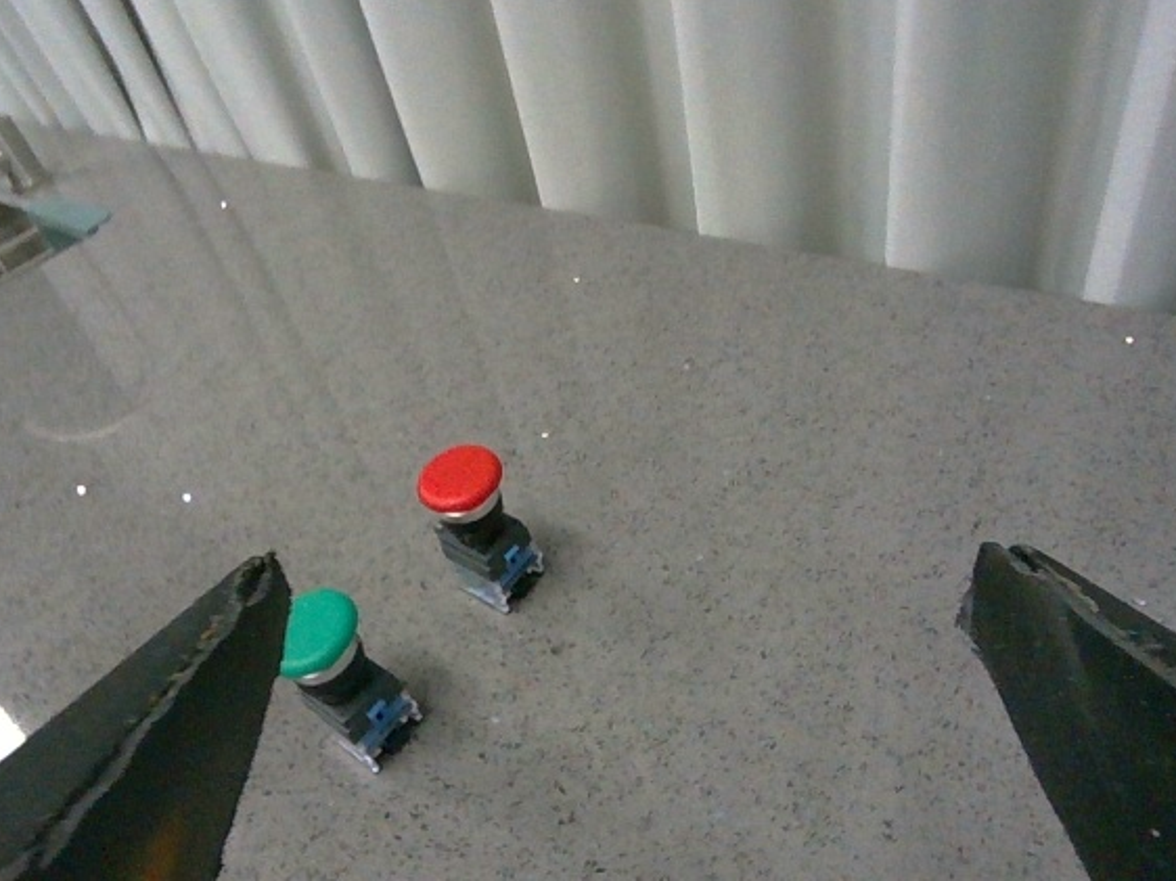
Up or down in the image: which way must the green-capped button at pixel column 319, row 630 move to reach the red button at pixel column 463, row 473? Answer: up
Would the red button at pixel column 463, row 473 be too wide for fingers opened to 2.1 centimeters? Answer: yes
